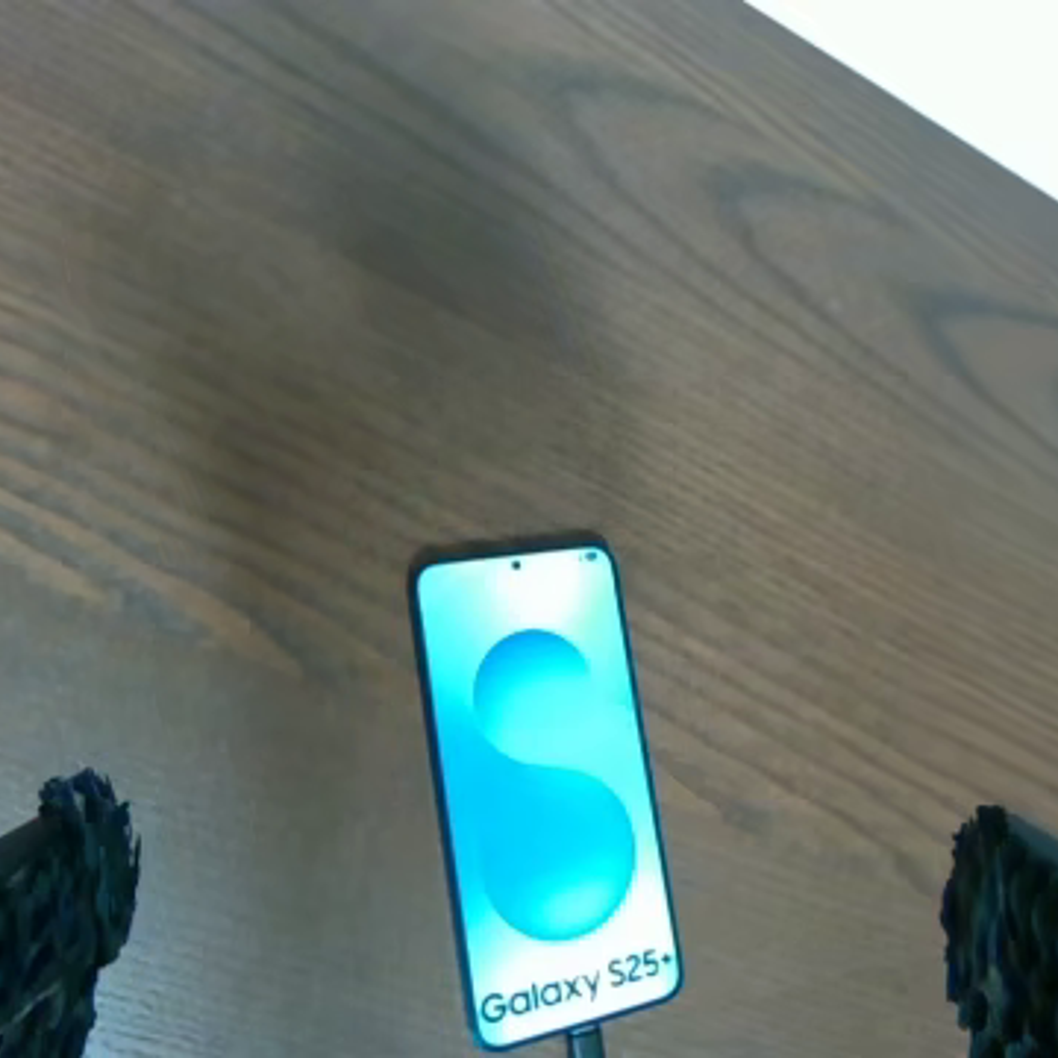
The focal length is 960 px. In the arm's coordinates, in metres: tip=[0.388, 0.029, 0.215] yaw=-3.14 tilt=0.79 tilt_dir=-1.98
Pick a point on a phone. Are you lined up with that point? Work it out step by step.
Phone: at (568, 944)
Where the gripper would land if lowered straight down: (266, 800)
Gap right in the picture ≈ 0.098 m
Gap up in the picture ≈ -0.044 m
Picture right, in the arm's axes = (cos(yaw), sin(yaw)) = (cos(-3.14), sin(-3.14)) = (-1.000, -0.002)
Picture up, in the arm's axes = (-sin(yaw), cos(yaw)) = (0.002, -1.000)
Move = gap right * picture right + gap up * picture up = 0.098 * (-1.000, -0.002) + (-0.044) * (0.002, -1.000) = (-0.098, 0.044) m
Goal = tip + move = (0.388, 0.029) + (-0.098, 0.044) = (0.290, 0.073) m
Distance to move = sqrt((-0.098)^2 + 0.044^2) = 0.107 m
Lined up (within 0.02 m)? 0.107 >= 0.02, so no
